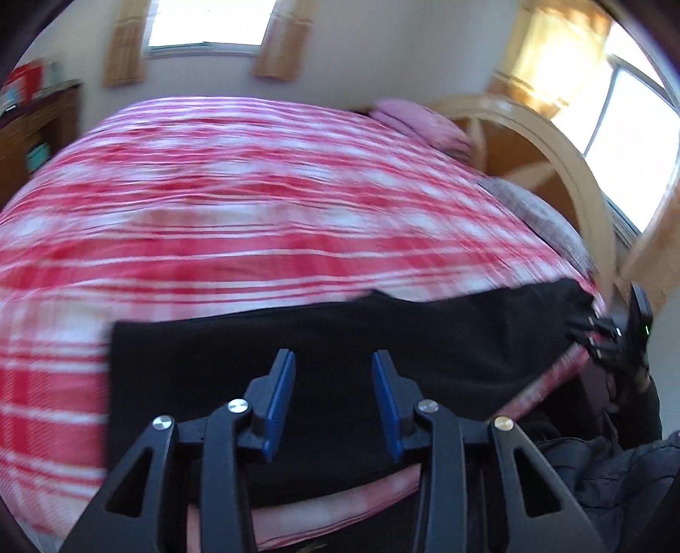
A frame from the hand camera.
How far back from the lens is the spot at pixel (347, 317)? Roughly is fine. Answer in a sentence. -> From the look of it, the spot at pixel (347, 317) is 0.23 m from the camera.
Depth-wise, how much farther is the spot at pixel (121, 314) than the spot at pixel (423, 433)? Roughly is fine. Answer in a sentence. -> Subtracting the depth of the spot at pixel (423, 433) from that of the spot at pixel (121, 314) gives 0.09 m.
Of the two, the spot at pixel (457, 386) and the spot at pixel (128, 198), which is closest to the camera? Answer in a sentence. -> The spot at pixel (457, 386) and the spot at pixel (128, 198) differ in depth, and the closer of them is the spot at pixel (457, 386).
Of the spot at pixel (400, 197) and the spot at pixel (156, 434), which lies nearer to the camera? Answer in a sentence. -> Measured from the camera, the closer of the spot at pixel (400, 197) and the spot at pixel (156, 434) is the spot at pixel (156, 434).
